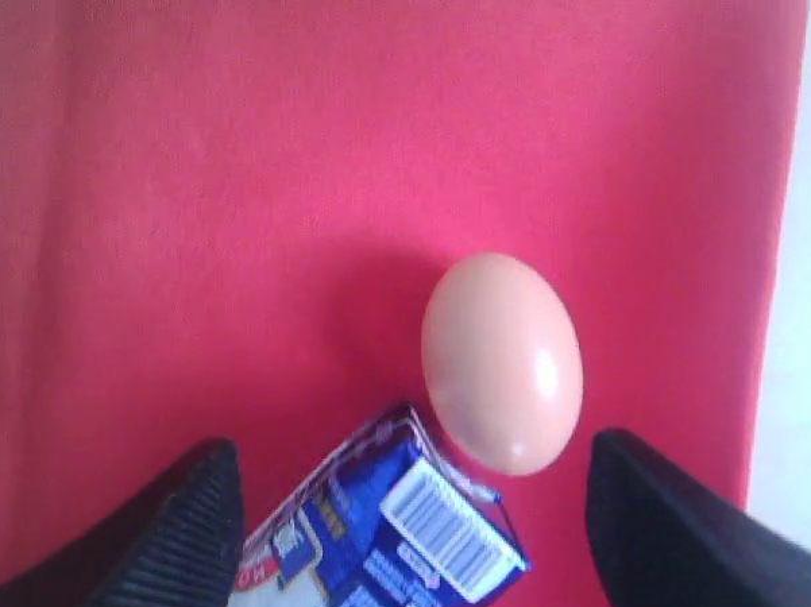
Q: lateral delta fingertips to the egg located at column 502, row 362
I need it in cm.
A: 2.2 to the right
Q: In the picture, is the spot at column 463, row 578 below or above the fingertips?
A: below
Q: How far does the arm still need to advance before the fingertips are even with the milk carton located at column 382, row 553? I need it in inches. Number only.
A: 0.9
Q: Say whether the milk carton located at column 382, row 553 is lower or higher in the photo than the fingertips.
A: lower
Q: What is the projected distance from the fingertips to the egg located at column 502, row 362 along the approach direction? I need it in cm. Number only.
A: 4.2
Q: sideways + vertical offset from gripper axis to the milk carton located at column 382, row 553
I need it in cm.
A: 0.7 to the left and 3.5 down
